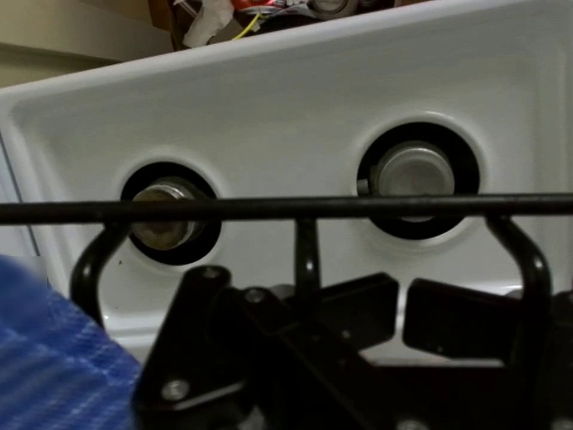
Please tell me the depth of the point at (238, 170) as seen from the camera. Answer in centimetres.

Somewhere near 39.1 cm.

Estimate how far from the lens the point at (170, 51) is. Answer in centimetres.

Its depth is about 99.8 cm.

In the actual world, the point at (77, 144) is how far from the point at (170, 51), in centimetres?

Estimated: 66.6 cm.

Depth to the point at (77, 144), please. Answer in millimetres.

The point at (77, 144) sits about 410 mm away.

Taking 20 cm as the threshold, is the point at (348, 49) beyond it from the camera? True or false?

true

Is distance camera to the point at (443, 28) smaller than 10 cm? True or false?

false

